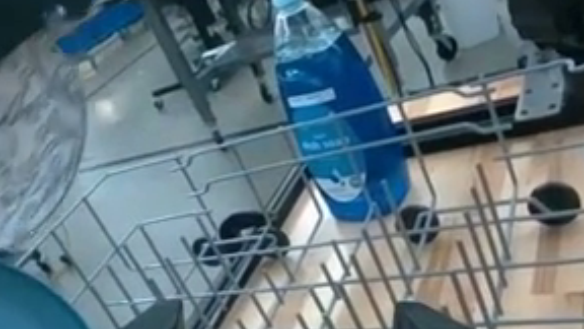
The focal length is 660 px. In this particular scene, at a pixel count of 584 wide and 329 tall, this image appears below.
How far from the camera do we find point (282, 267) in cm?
74.4

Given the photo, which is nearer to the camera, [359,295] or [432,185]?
[359,295]

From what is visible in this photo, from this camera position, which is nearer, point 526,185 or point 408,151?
point 526,185

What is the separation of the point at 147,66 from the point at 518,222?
4527 millimetres

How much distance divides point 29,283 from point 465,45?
10.504 feet

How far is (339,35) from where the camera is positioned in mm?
723

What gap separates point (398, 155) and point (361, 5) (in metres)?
0.63

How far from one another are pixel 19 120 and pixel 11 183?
5.0 cm

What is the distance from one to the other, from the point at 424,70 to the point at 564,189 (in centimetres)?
283.0

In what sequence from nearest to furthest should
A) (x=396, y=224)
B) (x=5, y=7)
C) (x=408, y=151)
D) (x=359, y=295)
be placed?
1. (x=5, y=7)
2. (x=359, y=295)
3. (x=396, y=224)
4. (x=408, y=151)

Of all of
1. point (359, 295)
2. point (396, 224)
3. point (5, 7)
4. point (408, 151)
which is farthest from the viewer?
point (408, 151)

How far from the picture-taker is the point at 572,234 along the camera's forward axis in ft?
1.98

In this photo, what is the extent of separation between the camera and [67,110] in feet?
1.71

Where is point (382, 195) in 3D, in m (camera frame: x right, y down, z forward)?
(0.099, 0.036, 0.750)

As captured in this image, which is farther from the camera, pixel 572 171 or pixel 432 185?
pixel 432 185

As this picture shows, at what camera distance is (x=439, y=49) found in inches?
134.26

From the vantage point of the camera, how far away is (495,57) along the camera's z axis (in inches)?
128.57

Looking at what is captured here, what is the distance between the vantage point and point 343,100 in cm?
71.6

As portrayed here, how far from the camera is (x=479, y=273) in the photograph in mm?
604

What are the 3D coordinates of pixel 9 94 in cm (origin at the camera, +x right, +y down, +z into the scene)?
(-22.0, -5.4, 49.6)

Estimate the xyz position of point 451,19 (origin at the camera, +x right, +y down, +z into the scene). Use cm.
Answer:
(77.3, -70.8, 338.1)

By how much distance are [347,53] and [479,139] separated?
0.681ft

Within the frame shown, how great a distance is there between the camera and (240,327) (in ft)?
2.22
